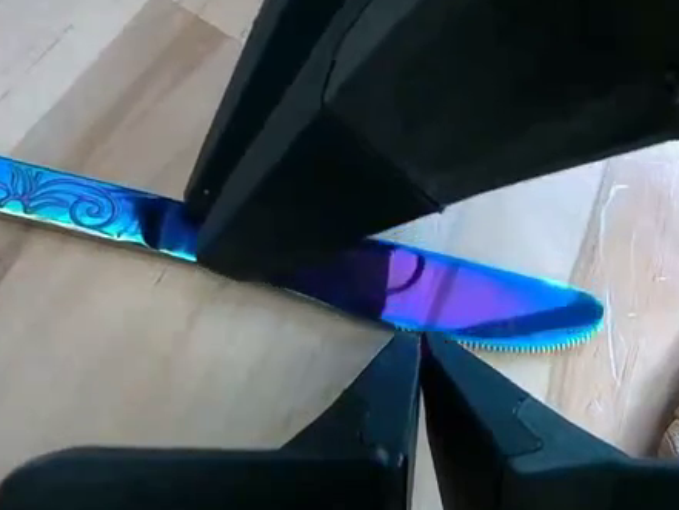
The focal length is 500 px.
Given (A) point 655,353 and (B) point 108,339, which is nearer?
(B) point 108,339

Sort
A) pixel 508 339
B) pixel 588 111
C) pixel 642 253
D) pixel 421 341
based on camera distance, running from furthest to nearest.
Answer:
pixel 642 253 > pixel 508 339 > pixel 421 341 > pixel 588 111

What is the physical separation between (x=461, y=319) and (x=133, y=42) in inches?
4.22

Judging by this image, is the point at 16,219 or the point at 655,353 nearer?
the point at 16,219

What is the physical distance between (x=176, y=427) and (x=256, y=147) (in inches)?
2.41

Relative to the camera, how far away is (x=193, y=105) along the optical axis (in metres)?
0.128

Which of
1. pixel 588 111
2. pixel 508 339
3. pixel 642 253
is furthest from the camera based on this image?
pixel 642 253

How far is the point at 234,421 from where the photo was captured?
0.109 metres

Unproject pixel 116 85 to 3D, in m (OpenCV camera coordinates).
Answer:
(-0.054, -0.041, 0.125)

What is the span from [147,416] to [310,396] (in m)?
0.034

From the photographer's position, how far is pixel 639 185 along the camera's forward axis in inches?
5.95

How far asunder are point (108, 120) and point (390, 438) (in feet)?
0.336

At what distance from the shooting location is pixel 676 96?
0.175ft

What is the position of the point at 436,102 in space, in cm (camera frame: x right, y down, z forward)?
(1.3, -2.0, 6.6)

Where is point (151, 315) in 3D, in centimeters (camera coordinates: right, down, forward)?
(-4.1, 1.3, 11.2)

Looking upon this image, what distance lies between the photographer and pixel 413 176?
0.076 m

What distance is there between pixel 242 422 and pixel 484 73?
0.281 ft

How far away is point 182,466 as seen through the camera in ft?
0.114

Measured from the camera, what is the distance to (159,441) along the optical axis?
10.5 centimetres

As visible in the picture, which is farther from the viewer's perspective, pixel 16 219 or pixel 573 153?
pixel 16 219

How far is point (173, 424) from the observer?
0.106m

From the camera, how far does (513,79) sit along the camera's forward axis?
6.0 cm

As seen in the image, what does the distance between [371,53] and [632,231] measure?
0.121 meters
